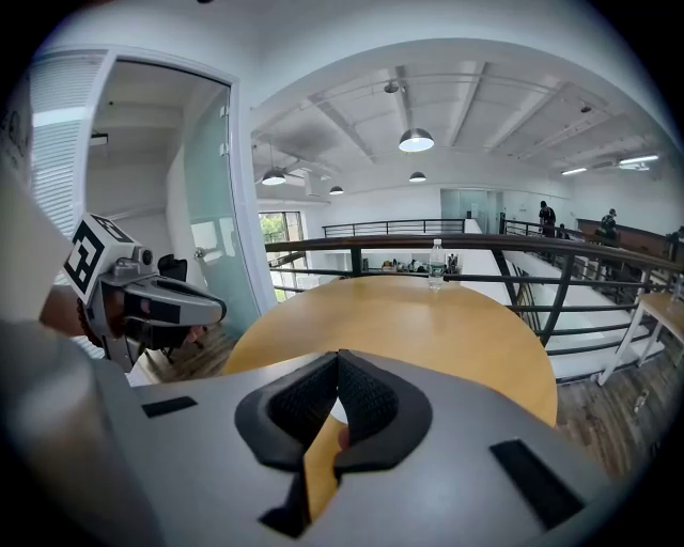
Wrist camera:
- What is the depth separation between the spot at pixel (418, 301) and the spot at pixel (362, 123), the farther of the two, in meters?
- 2.60 m
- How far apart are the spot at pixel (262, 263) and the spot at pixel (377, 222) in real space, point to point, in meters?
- 5.79 m
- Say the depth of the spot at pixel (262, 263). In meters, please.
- 1.25 m
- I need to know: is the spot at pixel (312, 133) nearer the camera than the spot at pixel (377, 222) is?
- yes
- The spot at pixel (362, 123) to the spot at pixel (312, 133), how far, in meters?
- 1.30 m
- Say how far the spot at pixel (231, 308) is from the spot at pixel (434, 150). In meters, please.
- 7.24 m
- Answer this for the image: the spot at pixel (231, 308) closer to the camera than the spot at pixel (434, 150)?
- yes
